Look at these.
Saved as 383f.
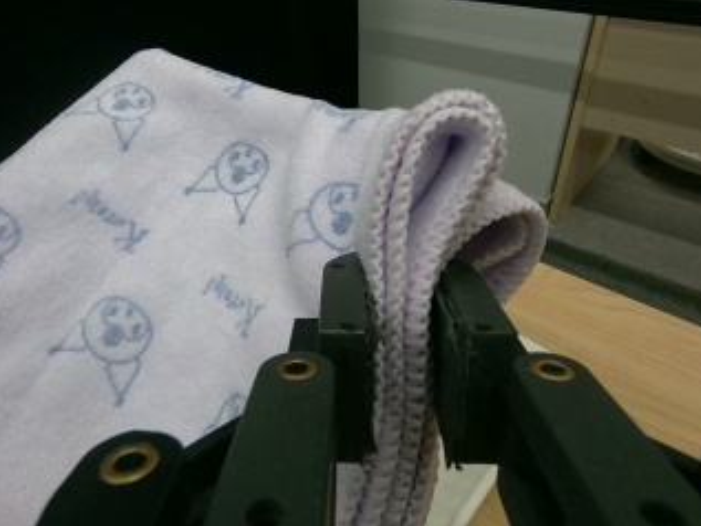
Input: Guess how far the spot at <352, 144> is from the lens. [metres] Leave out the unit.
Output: 0.134
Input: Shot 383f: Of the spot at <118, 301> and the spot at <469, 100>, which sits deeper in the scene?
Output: spot at <118, 301>
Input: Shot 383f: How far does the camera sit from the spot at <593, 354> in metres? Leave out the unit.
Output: 0.376
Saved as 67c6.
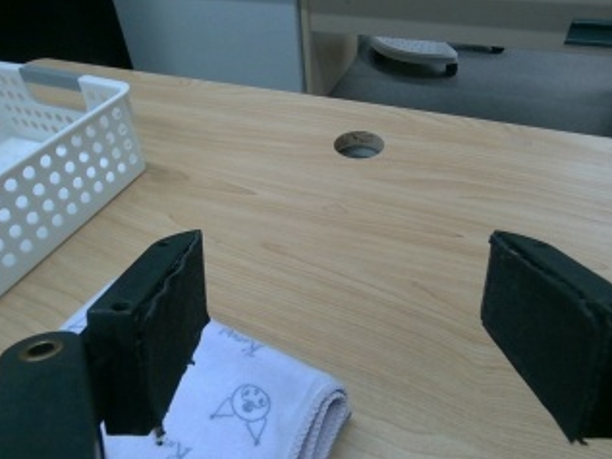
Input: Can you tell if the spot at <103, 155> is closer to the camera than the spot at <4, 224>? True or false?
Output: false
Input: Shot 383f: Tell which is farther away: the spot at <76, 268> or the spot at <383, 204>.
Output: spot at <76, 268>
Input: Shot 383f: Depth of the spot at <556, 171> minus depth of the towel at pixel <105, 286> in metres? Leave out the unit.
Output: 1.235
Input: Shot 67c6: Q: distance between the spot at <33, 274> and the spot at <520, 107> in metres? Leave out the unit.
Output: 1.651
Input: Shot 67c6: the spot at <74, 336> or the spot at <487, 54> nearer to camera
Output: spot at <74, 336>
